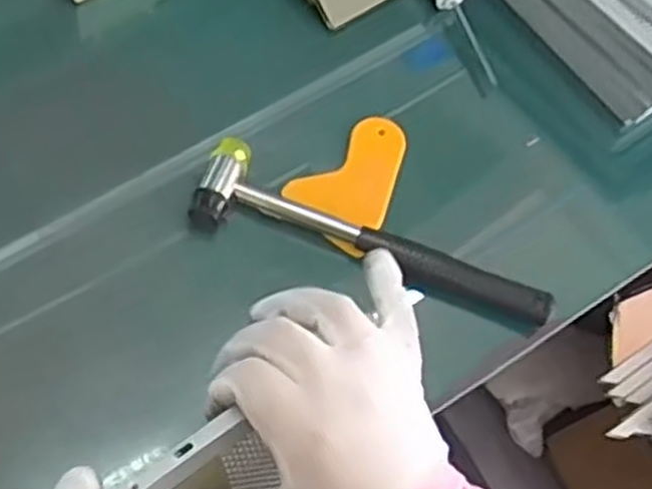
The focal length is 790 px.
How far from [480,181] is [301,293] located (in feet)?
3.747

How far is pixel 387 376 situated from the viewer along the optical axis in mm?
352

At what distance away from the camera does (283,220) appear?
0.538 m

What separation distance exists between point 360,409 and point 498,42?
1.411 feet

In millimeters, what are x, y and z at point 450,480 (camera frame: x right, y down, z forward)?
(54, 106, 354)

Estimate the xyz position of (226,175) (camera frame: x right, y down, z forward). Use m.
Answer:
(-0.068, -0.044, 0.528)

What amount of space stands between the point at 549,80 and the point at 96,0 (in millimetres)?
351

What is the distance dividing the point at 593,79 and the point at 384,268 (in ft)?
1.032

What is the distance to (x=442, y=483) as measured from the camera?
1.141ft

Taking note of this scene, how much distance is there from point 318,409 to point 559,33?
414mm

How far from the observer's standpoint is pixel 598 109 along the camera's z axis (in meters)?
0.634

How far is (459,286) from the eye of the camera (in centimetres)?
54.2

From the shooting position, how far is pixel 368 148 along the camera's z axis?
577 mm

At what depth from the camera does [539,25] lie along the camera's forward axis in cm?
63.8

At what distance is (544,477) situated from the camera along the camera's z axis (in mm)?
1254

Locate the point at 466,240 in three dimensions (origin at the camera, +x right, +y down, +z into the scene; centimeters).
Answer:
(25.5, 0.0, 154.9)

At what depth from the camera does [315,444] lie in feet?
1.031

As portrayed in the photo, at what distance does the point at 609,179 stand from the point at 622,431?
8.73 inches
